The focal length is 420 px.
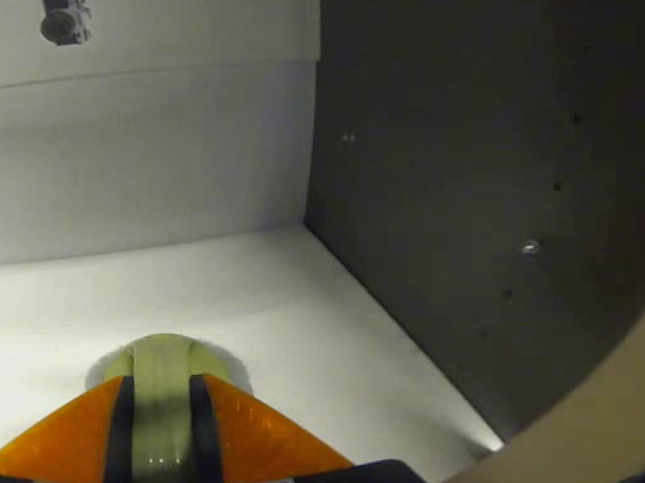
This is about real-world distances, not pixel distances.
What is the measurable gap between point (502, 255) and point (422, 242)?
0.215ft

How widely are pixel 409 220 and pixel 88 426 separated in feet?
0.701

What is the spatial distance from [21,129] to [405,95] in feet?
0.826

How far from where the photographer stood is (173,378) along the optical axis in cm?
13.5

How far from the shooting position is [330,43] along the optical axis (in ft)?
0.898

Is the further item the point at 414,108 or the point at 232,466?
the point at 414,108

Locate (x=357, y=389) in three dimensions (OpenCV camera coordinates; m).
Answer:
(0.027, 0.095, 0.225)

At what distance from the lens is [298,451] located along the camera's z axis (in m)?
0.091

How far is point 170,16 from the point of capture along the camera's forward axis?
22.0 cm

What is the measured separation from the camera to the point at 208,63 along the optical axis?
0.828 ft

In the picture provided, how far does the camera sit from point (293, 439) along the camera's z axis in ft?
0.321

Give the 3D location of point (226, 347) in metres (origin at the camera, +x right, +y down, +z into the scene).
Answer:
(-0.054, 0.074, 0.242)

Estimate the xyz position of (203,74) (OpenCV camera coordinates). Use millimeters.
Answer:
(-77, -132, 255)

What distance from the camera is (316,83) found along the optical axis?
30.6 cm

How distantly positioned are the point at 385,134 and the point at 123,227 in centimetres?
21.2

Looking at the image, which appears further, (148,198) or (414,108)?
(148,198)

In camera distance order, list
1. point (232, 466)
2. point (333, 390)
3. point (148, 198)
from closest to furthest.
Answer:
point (232, 466) < point (333, 390) < point (148, 198)

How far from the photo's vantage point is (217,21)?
238mm

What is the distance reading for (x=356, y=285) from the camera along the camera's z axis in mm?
315

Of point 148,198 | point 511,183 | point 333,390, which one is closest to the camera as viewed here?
point 511,183

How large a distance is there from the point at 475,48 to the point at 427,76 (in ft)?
0.136

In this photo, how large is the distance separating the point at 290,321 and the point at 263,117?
0.559 ft

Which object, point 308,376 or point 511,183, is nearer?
point 511,183
